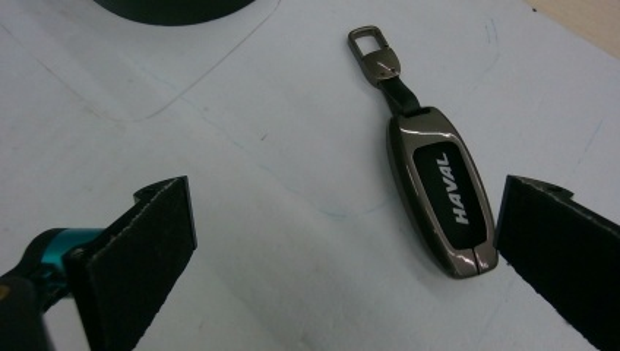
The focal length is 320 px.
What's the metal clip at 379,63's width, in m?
0.020 m
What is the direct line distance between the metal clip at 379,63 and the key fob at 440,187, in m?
0.081 m
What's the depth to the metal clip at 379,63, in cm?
18.5 cm
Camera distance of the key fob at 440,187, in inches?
6.1 in
